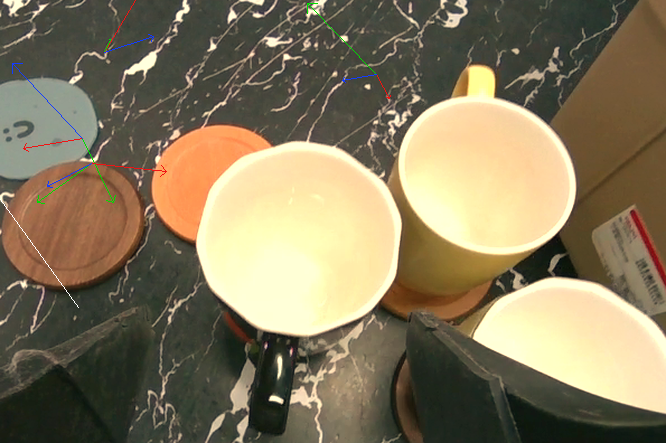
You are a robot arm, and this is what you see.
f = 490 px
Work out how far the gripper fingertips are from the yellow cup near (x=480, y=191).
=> Approx. 6.3 inches
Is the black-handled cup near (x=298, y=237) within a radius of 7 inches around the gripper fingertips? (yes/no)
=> Yes
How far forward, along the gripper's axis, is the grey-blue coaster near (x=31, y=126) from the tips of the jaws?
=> Approx. 8.4 inches
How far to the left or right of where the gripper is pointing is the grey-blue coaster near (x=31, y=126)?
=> Left 7.1 inches
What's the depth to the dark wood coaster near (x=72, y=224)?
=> Approx. 12.3 inches
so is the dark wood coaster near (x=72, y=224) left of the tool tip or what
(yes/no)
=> Yes
